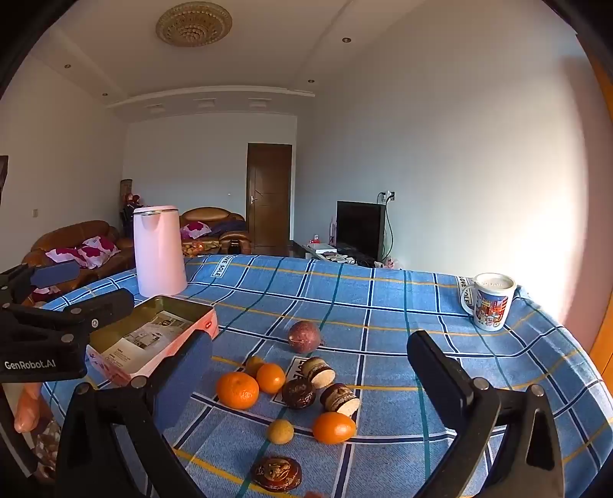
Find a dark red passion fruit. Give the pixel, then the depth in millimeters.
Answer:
[304,336], 314 millimeters

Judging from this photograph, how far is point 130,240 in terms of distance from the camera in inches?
109.84

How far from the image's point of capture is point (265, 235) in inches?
181.77

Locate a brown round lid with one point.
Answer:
[278, 474]

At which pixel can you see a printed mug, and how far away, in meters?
(490, 301), 0.343 meters

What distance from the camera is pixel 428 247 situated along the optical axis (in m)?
1.428

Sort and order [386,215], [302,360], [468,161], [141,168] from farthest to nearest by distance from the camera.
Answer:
[141,168] > [386,215] > [468,161] > [302,360]

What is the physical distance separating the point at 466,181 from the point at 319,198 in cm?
240.0

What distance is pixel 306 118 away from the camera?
3621 millimetres

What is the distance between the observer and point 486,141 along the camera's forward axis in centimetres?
86.7

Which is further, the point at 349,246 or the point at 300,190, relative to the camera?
the point at 300,190

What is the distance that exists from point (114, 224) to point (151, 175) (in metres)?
1.146

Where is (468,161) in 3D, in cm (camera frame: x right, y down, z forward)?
(90.8, -58.5, 102.1)

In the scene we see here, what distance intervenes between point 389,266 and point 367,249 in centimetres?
28.3

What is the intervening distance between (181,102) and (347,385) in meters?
4.579

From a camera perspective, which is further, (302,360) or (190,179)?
(190,179)

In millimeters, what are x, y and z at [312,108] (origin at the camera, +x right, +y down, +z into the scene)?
(56, -2583, 3306)

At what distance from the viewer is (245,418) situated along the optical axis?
20.5cm

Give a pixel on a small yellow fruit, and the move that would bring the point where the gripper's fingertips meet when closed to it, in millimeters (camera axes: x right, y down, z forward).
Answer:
(280,431), offset (-28, 119, 47)

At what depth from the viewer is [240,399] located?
0.680ft

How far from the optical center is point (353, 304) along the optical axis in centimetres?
48.7
